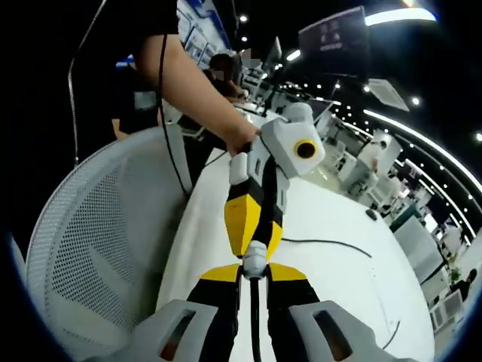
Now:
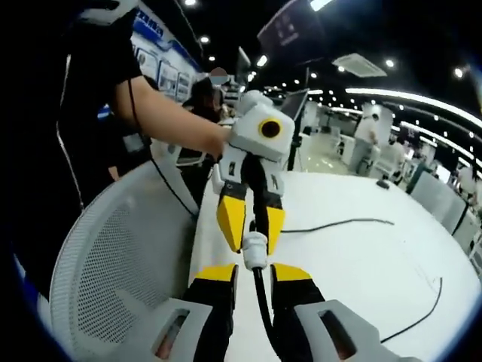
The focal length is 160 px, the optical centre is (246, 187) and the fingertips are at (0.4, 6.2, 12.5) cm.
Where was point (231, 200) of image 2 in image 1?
[251, 202]
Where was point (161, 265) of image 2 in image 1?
[143, 238]
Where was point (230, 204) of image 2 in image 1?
[250, 205]
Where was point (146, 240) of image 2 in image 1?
[134, 210]
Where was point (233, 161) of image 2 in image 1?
[259, 158]
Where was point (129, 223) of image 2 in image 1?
[121, 190]
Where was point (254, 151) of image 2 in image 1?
[277, 159]
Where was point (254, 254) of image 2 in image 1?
[256, 265]
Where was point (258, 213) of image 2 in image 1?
[263, 222]
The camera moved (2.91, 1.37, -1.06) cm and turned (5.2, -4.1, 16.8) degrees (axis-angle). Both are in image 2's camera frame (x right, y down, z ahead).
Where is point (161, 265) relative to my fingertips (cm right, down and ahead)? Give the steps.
Match in image 1: (143, 238)
Lens distortion: too large to triangulate
Depth ~ 21.7 cm
Right of the camera ~ -14.3 cm
Down from the camera ~ 13.0 cm
Offset = (right, down, depth) - fingertips = (-14.3, 13.0, 21.7) - (0.4, 6.2, 12.5) = (-14.7, 6.8, 9.2) cm
Is that point where the fingertips would close? no
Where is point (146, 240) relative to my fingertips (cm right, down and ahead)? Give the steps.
Match in image 1: (134, 210)
Lens distortion: too large to triangulate
Depth ~ 21.6 cm
Right of the camera ~ -16.6 cm
Down from the camera ~ 8.7 cm
Offset = (right, down, depth) - fingertips = (-16.6, 8.7, 21.6) - (0.4, 6.2, 12.5) = (-17.0, 2.5, 9.1) cm
Is that point where the fingertips would close? no
